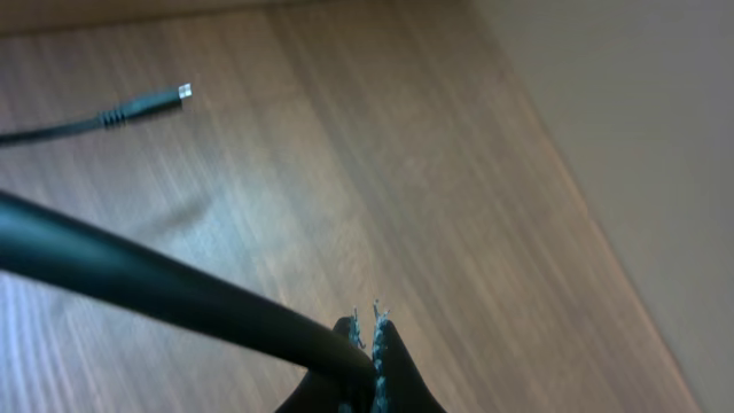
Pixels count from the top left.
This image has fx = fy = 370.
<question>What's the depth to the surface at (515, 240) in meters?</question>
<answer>The range from the camera to the surface at (515, 240) is 0.402 meters.</answer>
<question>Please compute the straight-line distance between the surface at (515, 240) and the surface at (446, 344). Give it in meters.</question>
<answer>The distance of the surface at (515, 240) from the surface at (446, 344) is about 0.140 meters.</answer>
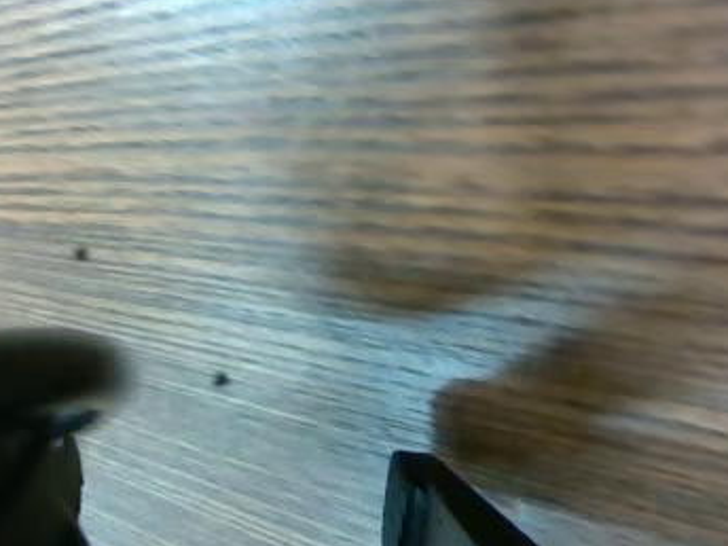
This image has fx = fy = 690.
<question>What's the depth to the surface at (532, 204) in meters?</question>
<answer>The range from the camera to the surface at (532, 204) is 0.080 meters.</answer>
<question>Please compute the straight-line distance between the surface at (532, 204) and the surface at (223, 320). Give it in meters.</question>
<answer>The distance of the surface at (532, 204) from the surface at (223, 320) is about 0.055 meters.</answer>
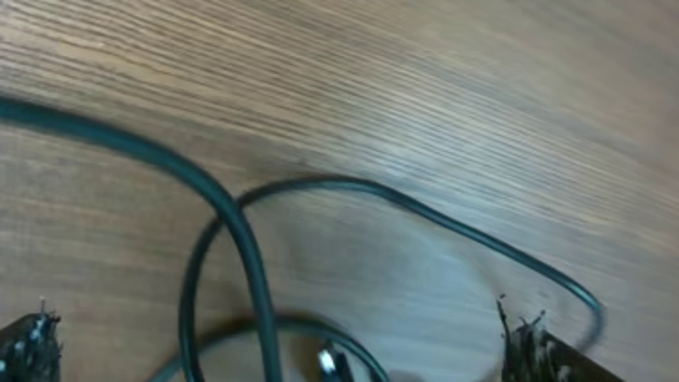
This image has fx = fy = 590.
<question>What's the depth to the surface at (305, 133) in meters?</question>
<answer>The range from the camera to the surface at (305, 133) is 0.262 meters.</answer>
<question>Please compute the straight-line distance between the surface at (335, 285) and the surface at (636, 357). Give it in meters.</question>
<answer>The distance of the surface at (335, 285) from the surface at (636, 357) is about 0.240 meters.</answer>
